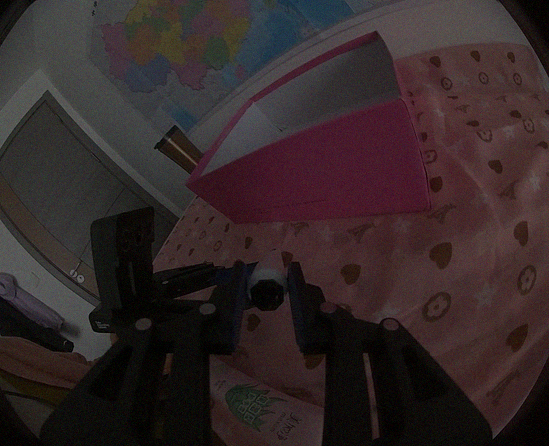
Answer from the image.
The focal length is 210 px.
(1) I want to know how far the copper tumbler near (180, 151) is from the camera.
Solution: It's 511 millimetres away.
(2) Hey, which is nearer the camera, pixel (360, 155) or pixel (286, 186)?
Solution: pixel (360, 155)
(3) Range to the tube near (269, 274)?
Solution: I'd say 112 millimetres.
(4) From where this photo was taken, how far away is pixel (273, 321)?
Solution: About 182 millimetres from the camera.
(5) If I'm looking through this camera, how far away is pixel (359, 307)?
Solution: Somewhere near 139 millimetres.
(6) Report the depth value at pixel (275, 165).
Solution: Its depth is about 179 millimetres.
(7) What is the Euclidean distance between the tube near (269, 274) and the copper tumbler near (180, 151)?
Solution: About 502 millimetres.
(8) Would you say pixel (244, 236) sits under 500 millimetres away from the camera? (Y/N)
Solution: Y.
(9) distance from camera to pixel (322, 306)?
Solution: 78 millimetres.
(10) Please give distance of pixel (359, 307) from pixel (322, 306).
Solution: Best guess: 84 millimetres.
